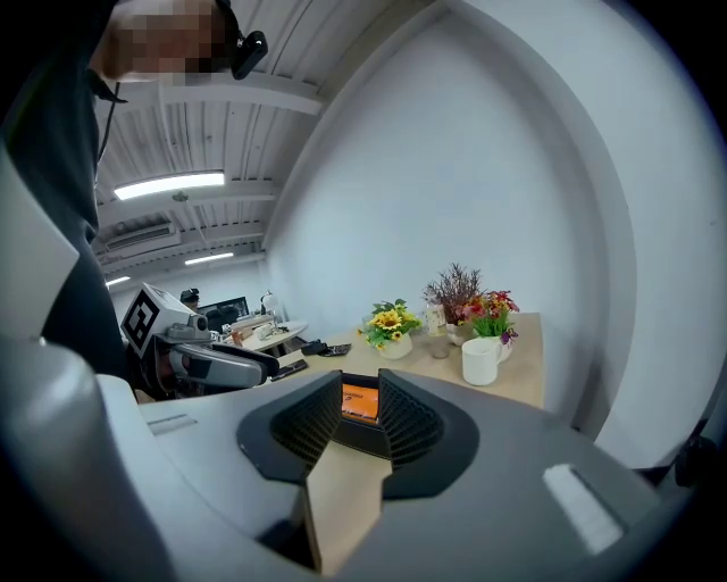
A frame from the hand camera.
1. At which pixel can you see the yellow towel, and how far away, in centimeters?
Yellow towel not visible
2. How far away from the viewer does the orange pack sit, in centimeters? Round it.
29 centimeters
